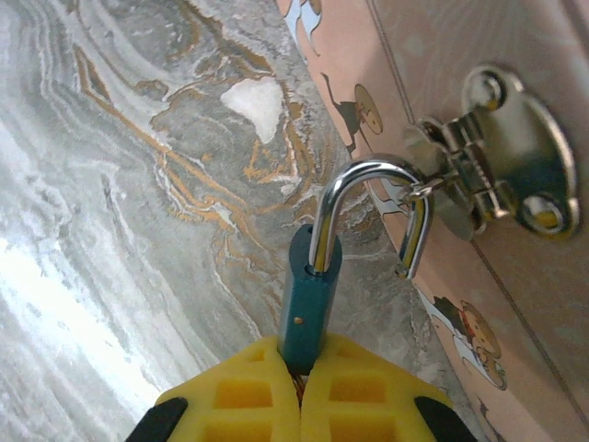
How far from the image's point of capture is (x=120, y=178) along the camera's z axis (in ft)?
0.37

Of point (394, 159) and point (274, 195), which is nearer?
point (394, 159)

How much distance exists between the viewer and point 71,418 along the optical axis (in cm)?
11.0

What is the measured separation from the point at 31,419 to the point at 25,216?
0.06 meters

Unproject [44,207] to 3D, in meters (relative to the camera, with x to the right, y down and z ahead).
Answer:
(-0.078, -0.004, 0.111)

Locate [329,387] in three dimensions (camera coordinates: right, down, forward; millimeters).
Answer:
(6, 32, 69)

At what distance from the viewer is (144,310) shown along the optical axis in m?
0.11

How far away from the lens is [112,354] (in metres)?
0.11

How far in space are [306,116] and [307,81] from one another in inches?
0.46

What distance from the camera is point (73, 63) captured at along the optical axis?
0.11 metres

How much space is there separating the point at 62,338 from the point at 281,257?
0.237 feet

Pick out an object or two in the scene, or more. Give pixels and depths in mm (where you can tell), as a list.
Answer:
- thin dark metal key [296,381]
- grey marble-patterned tabletop [138,184]: 113 mm
- small teal-blue metal padlock [308,295]: 70 mm
- silver metal clasp [502,161]

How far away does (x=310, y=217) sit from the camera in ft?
0.38

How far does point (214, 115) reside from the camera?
0.12 meters

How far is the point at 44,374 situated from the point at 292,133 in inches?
4.25

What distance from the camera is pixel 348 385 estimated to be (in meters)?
0.07
